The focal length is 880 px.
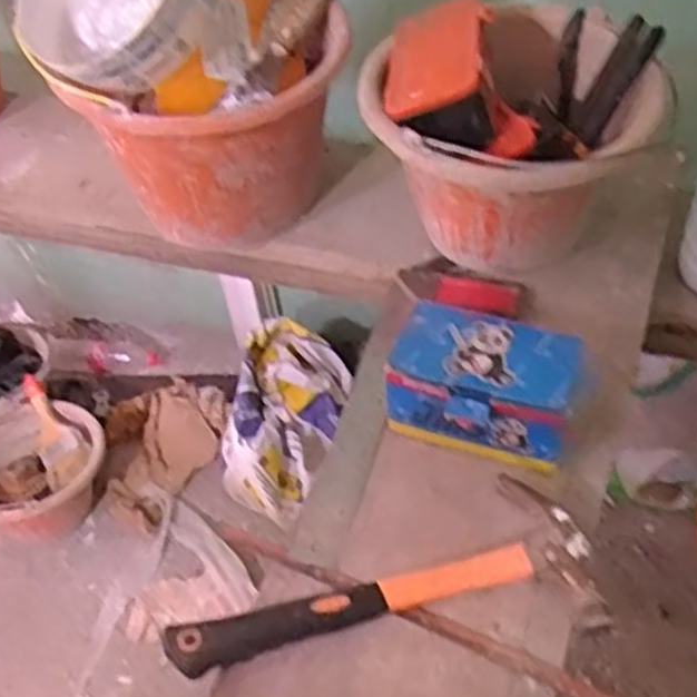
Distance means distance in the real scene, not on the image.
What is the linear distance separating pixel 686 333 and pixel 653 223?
0.114m

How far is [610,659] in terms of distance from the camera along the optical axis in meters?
1.385

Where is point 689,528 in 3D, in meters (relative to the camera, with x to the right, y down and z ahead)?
(0.582, 0.306, 1.509)

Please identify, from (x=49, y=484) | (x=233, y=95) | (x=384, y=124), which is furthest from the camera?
(x=49, y=484)

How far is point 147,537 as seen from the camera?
1574 mm

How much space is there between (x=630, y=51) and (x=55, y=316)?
149.6 centimetres

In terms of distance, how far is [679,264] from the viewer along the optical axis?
0.829 metres

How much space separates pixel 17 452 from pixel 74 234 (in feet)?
2.300

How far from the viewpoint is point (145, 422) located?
5.627 feet

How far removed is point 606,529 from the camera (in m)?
1.530

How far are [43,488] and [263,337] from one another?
1.535 feet

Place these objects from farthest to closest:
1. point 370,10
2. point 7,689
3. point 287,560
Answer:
point 7,689
point 370,10
point 287,560

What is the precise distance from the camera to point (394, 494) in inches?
26.33

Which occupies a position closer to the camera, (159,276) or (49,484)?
(49,484)

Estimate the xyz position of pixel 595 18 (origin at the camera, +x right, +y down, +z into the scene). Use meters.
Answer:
(0.221, -0.296, 0.782)

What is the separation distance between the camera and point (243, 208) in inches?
33.49

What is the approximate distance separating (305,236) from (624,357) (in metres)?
0.354

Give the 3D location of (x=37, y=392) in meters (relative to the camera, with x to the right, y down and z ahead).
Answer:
(-0.558, 0.079, 1.594)

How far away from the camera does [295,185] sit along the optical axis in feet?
2.917

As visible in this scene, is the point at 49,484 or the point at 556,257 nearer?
the point at 556,257

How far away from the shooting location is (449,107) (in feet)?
2.297

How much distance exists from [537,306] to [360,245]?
0.742 ft
